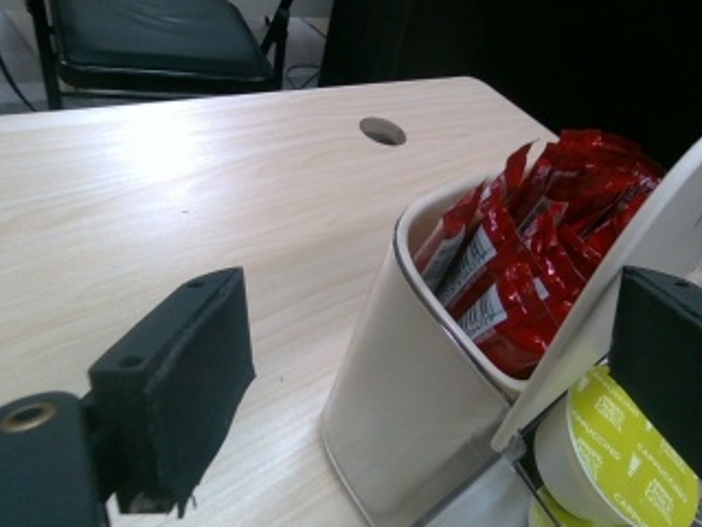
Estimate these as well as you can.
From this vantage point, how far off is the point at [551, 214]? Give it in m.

about 0.152 m

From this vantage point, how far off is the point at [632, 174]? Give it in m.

about 0.199 m

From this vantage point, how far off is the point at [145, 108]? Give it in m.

about 0.395 m

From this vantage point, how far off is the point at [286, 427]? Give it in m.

about 0.244 m

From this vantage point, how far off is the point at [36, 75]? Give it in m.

about 1.240 m

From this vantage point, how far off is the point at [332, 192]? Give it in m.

about 0.385 m

